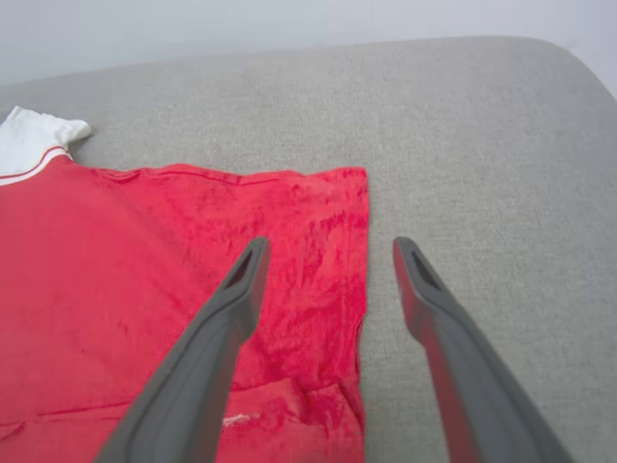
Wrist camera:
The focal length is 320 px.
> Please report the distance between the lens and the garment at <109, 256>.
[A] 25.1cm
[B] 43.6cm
[A] 25.1cm
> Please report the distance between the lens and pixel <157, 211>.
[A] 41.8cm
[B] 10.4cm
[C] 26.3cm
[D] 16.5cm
[C] 26.3cm
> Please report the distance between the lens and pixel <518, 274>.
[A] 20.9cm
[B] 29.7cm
[A] 20.9cm
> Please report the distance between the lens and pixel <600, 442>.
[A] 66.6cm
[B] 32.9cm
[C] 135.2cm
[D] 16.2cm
[D] 16.2cm
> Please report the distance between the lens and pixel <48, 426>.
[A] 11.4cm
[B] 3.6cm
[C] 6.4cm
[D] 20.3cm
[D] 20.3cm
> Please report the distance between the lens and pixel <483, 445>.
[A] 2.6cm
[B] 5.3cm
[B] 5.3cm
